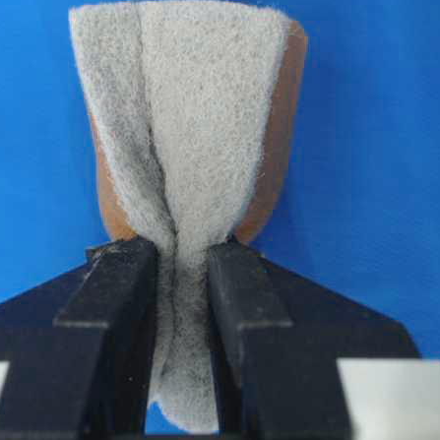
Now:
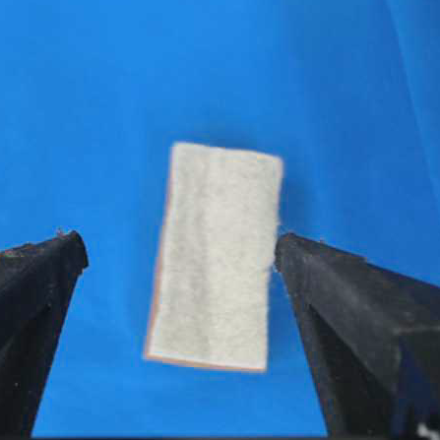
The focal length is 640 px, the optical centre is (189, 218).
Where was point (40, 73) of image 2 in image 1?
out of view
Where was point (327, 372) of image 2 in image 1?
on the gripper
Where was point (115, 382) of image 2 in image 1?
out of view
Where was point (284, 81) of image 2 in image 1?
out of view
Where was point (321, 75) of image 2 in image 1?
out of view
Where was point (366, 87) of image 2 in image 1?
out of view
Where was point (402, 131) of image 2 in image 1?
out of view
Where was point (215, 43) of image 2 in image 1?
out of view
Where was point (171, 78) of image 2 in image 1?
out of view
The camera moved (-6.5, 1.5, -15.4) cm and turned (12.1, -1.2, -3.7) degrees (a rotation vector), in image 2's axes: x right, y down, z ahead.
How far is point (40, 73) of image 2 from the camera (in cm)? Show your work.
Match in image 1: out of view, so can't triangulate
Depth by eye: about 36.2 cm
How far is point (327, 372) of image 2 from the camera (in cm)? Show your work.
Match in image 1: it moves with the camera, so can't triangulate
Depth by eye: about 12.7 cm
